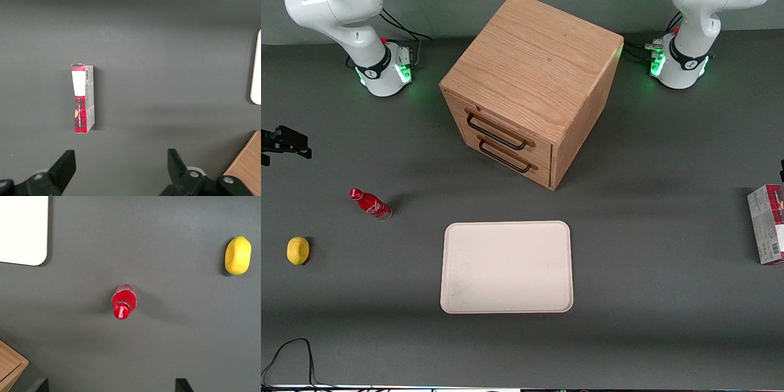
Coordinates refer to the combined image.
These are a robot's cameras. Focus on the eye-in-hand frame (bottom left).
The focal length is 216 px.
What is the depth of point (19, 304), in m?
0.581
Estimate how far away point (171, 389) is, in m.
0.617
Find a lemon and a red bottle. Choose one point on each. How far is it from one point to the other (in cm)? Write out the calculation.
Lemon: pixel (238, 256), depth ≈ 46.8 cm
Red bottle: pixel (124, 302), depth ≈ 39.1 cm
Gap in the image plane ≈ 27.2 cm
Depth gap = 46.8 - 39.1 = 7.7 cm
Straight-line distance = √(gap in the image plane² + depth gap²) = √(27.2² + 7.7²) = 28.3 cm
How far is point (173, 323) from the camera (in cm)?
56.6
